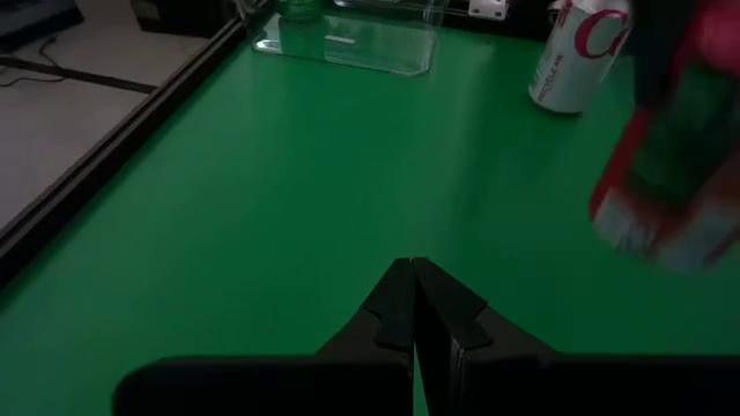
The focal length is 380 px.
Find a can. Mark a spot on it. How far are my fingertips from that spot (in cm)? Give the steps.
Where the fingertips would meet: at (407, 276), depth ~ 11.0 cm
Can: at (592, 27), depth ~ 33.5 cm
Ahead = object depth - fingertip depth = 33.5 - 11.0 = 22.5 cm
Right of the fingertips ~ 18.9 cm
Down from the fingertips ~ -18.6 cm
Distance = sqrt(ahead**2 + right**2 + down**2) = sqrt(22.5**2 + 18.9**2 + (-18.6)**2) = 34.8 cm
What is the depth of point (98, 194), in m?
0.32
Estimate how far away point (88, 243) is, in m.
0.28
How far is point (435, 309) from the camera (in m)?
0.07
